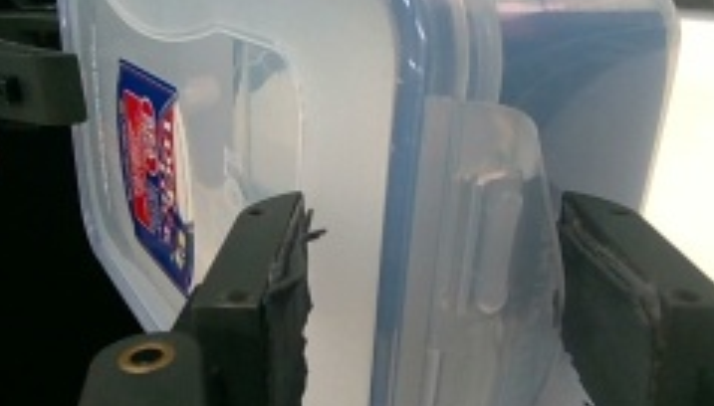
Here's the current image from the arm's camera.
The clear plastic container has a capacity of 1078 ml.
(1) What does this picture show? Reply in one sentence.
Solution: A close-up from a gripper camera shows dark jaws around a clear plastic container with a clip-on lid and a colourful label.
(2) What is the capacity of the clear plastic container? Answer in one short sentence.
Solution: The container's capacity is 1078 ml.
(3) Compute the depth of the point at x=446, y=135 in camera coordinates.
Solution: 93 mm
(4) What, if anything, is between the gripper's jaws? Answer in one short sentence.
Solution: The edge of a clear plastic container with a side clip is between the jaws.
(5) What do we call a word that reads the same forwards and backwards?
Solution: A palindrome
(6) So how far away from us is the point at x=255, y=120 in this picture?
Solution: 170 mm
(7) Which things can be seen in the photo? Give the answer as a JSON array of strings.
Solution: ["clear plastic container", "lid with side clip", "red and blue label", "dark gripper jaws"]
